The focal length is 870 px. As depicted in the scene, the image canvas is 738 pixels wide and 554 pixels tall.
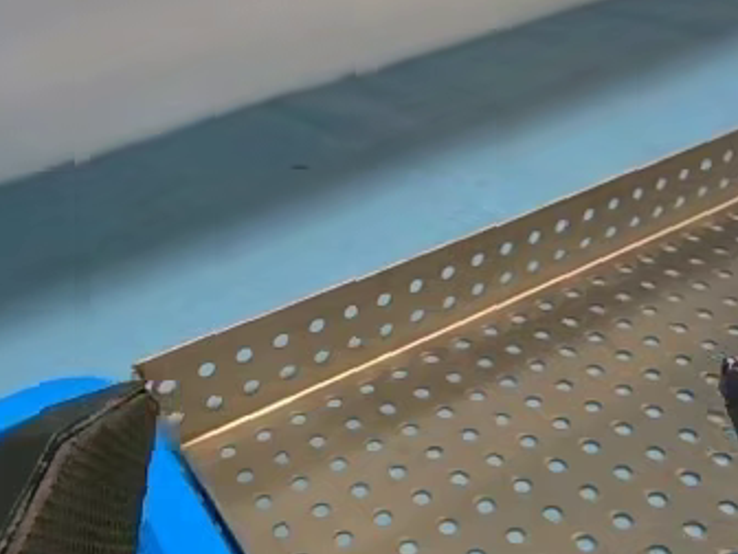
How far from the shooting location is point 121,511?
0.300ft

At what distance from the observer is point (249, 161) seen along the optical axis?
50.0cm

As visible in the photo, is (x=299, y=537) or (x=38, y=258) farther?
(x=38, y=258)

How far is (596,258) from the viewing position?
1.285 feet

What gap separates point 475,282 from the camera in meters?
0.358

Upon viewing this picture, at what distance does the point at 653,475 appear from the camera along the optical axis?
11.27 inches

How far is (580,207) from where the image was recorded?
0.373 m

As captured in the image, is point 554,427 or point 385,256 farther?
point 385,256

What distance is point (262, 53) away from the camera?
54.5 centimetres

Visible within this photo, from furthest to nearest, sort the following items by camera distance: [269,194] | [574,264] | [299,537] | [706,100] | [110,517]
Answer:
[706,100] > [269,194] > [574,264] > [299,537] > [110,517]

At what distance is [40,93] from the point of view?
475mm

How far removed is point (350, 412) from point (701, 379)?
13.3 cm

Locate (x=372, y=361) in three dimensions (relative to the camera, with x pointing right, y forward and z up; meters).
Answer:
(0.002, 0.343, -0.034)

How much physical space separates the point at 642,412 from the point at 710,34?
44.0 cm

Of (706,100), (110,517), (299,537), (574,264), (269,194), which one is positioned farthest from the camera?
(706,100)

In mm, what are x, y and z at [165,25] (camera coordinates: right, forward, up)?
(-117, 498, 146)

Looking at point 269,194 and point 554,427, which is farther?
point 269,194

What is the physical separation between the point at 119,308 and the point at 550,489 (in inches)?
8.17

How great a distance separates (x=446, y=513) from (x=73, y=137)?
336 mm

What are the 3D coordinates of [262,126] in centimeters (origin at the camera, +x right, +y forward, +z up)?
(-6.6, 54.0, 9.4)

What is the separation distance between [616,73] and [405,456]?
38.5 cm

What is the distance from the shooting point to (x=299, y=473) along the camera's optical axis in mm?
295

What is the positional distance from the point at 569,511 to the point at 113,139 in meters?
0.360
